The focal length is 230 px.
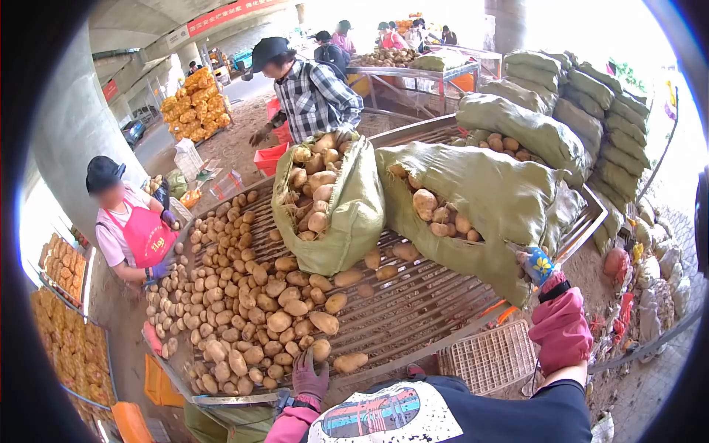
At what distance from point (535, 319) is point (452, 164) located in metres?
0.524

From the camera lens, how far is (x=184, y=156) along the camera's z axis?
2.638 meters

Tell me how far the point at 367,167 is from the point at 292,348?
0.637 meters

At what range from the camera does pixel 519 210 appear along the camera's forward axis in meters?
0.500

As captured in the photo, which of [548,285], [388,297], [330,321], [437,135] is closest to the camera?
[548,285]

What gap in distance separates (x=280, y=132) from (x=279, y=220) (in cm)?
269.7

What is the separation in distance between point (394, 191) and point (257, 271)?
575 millimetres

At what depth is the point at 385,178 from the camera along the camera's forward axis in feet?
2.593

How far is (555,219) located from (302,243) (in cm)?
88.8

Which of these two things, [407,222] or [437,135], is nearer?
[407,222]

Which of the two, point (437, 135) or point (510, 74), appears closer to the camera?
point (437, 135)

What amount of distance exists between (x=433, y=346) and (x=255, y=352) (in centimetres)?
54.5

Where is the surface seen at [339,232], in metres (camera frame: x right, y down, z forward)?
(-0.082, 0.030, 0.646)

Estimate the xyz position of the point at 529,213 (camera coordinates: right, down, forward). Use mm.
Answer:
(436, -21, 498)

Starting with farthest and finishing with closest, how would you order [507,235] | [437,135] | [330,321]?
[437,135] → [330,321] → [507,235]

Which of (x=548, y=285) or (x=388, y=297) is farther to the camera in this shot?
(x=388, y=297)

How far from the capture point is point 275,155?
1.820m

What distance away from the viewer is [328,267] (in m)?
0.713

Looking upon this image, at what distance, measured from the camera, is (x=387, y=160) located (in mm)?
824

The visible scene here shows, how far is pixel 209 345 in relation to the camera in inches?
21.24

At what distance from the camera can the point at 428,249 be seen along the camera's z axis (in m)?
0.663

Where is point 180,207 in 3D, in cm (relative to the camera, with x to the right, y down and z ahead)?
(-223.6, -16.2, 201.5)

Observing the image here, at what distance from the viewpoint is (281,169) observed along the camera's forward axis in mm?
856
